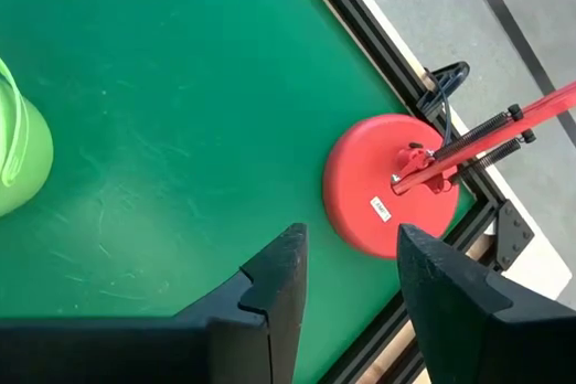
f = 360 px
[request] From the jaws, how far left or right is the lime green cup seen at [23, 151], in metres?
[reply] left by 0.180 metres
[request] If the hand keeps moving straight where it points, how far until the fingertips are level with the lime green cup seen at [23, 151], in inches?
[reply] approx. 3.8 inches
